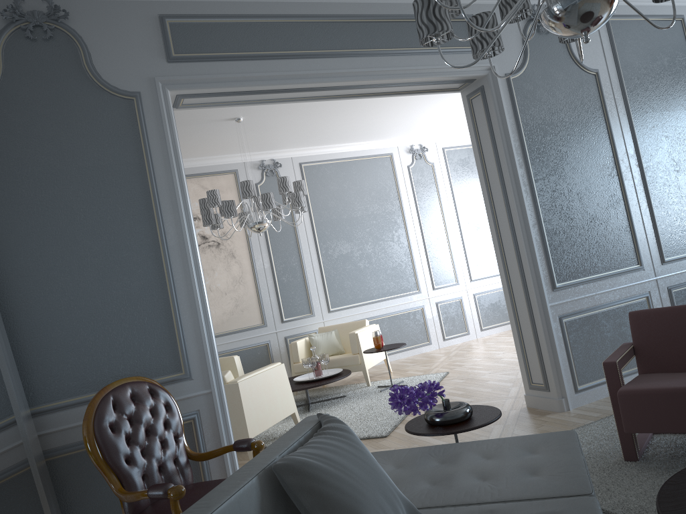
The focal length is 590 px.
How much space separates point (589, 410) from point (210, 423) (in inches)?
89.3

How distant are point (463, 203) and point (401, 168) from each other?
3.27 feet

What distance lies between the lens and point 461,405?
2509mm

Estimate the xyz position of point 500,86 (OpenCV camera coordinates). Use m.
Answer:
(1.02, -1.04, 3.83)

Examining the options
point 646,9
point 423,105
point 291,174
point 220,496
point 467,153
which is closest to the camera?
point 220,496

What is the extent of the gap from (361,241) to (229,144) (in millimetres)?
2030

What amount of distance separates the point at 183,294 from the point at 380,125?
14.4ft

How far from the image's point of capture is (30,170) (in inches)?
107

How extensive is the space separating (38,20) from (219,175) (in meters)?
3.98

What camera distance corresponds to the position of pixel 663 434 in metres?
2.93

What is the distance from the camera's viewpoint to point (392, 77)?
3551 millimetres

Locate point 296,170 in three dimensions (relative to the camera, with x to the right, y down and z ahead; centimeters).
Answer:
(-56, -91, 715)

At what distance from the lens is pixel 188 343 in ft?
9.48

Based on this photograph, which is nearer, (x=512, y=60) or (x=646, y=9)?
(x=512, y=60)

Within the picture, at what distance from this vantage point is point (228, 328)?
6587mm

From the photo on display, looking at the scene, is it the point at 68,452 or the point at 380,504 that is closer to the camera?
the point at 380,504

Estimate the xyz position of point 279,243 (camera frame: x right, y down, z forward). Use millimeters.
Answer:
(-747, -31, 6940)

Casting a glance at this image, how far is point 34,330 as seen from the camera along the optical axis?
8.68 feet

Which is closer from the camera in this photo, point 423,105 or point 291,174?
point 423,105

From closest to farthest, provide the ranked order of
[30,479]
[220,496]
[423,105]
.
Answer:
[220,496] → [30,479] → [423,105]

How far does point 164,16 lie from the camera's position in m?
3.05

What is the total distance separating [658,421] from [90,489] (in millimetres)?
2474

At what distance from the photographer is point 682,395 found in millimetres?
2424
